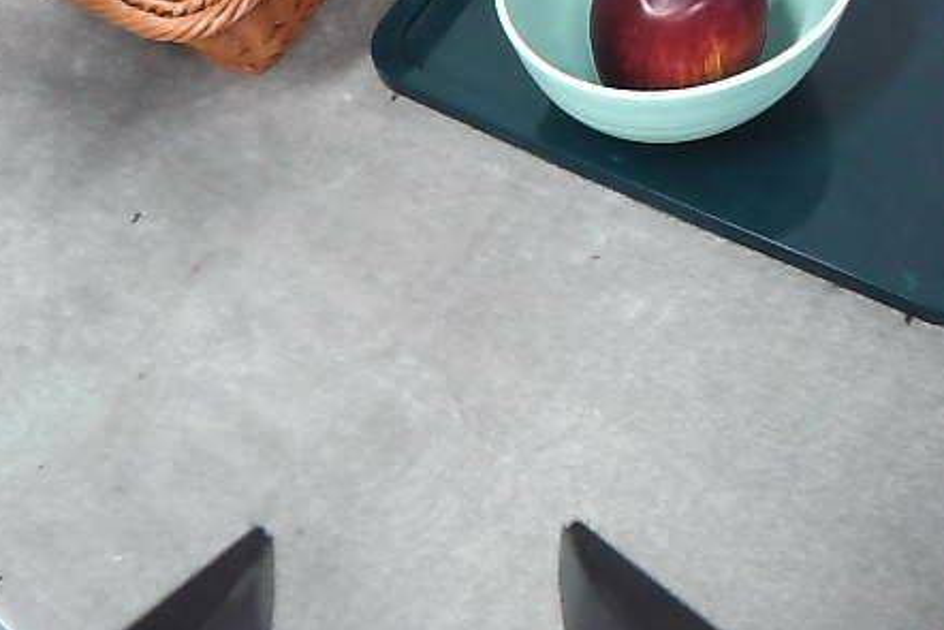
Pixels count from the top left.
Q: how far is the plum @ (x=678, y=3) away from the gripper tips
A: around 25.1 centimeters
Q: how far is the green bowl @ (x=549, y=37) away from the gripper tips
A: around 28.1 centimeters
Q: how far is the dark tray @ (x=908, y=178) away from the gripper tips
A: around 27.6 centimeters
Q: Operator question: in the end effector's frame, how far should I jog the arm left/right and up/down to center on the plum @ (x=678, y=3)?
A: 8.7 centimeters to the right and 5.6 centimeters up
